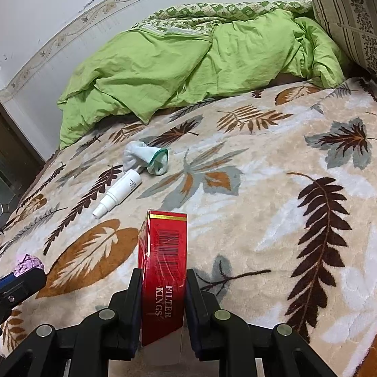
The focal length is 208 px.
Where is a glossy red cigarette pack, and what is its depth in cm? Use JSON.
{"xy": [163, 257], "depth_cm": 10.9}
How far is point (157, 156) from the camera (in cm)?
31.1
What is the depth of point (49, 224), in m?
0.39
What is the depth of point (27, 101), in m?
0.89
